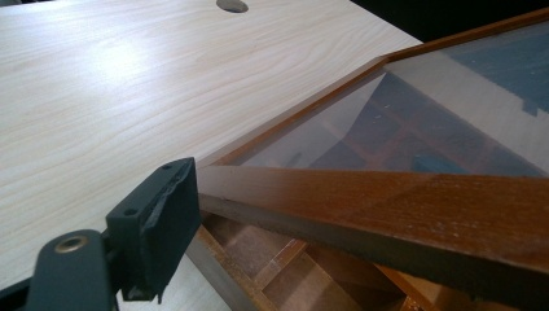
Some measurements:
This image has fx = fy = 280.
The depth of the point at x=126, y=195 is 8.2 inches.
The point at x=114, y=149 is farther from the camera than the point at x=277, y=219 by 5.8 inches.
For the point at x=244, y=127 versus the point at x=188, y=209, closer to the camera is the point at x=188, y=209.
